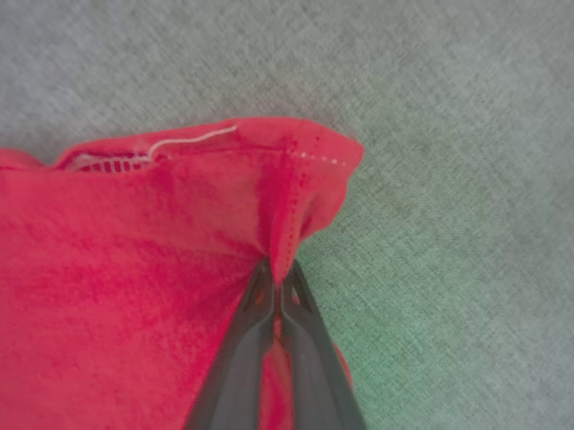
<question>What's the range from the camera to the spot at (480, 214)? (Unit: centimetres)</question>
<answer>10.4</answer>
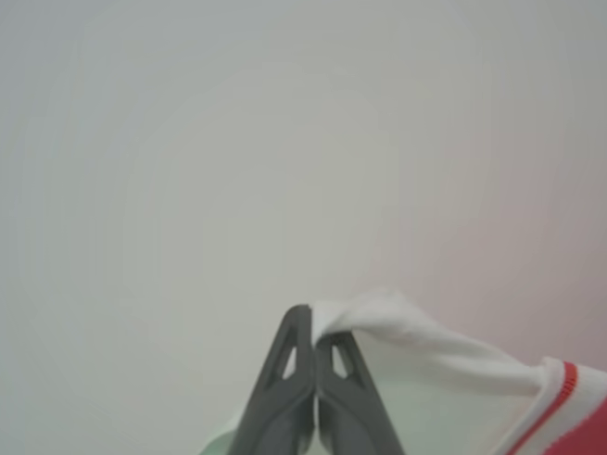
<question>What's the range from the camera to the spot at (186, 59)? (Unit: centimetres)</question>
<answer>27.1</answer>
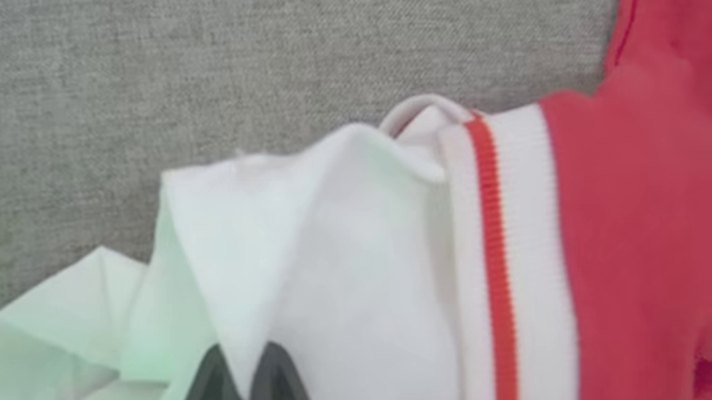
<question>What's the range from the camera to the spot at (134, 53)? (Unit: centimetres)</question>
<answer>13.9</answer>
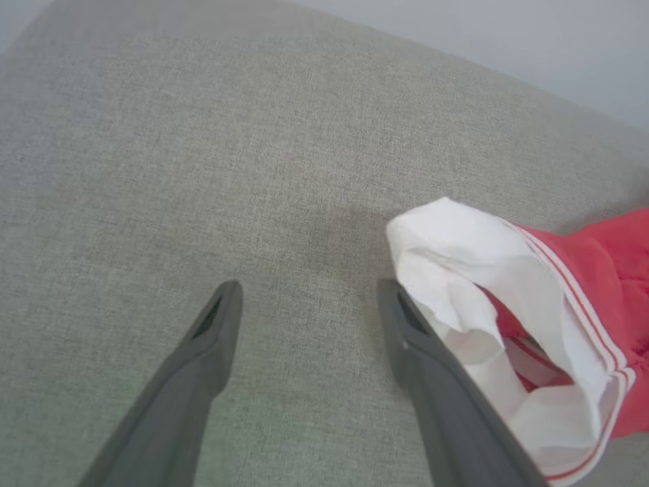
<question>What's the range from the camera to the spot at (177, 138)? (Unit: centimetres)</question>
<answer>21.0</answer>
